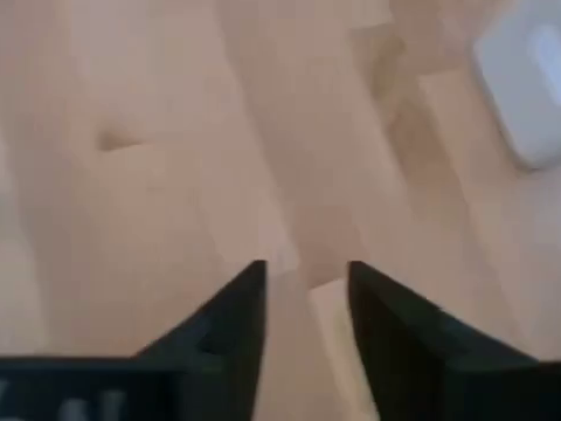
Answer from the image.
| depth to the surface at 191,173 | 0.232 meters |
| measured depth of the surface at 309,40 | 0.279 meters |
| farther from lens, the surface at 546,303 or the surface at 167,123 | the surface at 546,303 |
